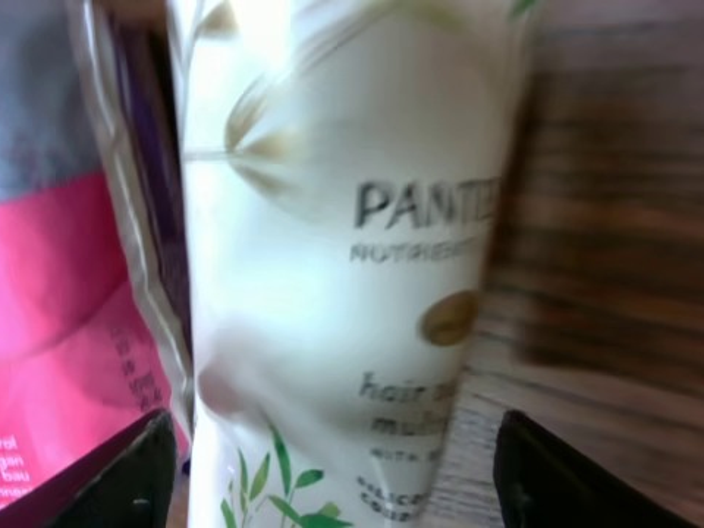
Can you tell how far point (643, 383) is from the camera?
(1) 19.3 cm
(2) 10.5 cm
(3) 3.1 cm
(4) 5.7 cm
2
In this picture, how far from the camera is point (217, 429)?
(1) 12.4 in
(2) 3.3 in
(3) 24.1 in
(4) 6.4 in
2
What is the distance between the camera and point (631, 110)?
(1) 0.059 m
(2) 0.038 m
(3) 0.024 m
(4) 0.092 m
4
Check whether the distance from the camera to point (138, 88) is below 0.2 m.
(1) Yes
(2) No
1
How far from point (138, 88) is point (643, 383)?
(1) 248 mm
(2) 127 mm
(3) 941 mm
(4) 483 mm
2
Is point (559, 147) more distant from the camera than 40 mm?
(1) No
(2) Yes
2
